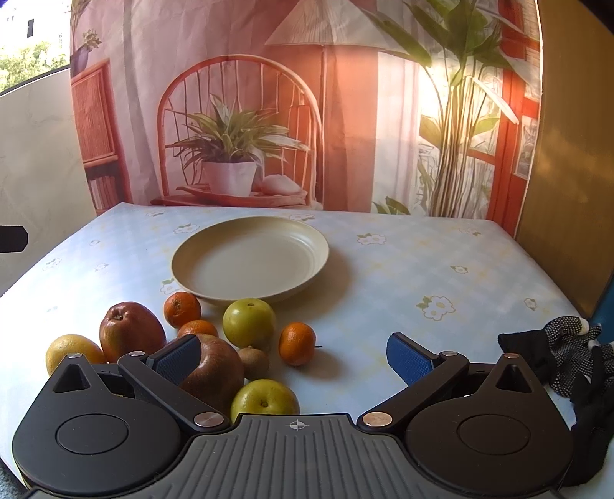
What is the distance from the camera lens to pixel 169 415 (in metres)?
0.056

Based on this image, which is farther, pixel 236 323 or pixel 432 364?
pixel 236 323

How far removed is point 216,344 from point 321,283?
0.562ft

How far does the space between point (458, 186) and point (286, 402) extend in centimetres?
58.9

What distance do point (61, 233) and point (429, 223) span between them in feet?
3.928

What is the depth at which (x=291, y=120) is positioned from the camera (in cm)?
53.8

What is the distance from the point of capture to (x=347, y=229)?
17.71 inches

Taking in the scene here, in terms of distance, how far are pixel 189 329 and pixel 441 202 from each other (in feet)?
1.903

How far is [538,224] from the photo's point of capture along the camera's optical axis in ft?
1.621

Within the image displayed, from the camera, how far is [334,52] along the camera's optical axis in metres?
0.440

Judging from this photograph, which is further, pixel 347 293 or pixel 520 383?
pixel 347 293

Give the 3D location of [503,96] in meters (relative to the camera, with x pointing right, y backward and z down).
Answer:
(0.442, -0.402, -0.361)

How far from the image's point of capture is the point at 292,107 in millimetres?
521

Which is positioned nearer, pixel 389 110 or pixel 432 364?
pixel 432 364

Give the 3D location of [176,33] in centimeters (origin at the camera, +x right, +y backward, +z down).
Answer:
(-26.4, -44.2, -52.5)

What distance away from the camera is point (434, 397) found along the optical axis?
0.212 feet

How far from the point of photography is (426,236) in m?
0.425

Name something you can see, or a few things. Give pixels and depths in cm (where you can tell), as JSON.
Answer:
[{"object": "table", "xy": [383, 268], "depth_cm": 35.3}, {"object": "dark glove", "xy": [564, 352]}, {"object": "kiwi", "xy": [252, 361], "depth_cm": 21.2}, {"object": "plate", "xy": [250, 261], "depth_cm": 36.5}, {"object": "green apple", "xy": [250, 322], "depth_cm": 23.0}, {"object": "yellow citrus fruit", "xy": [73, 347]}]
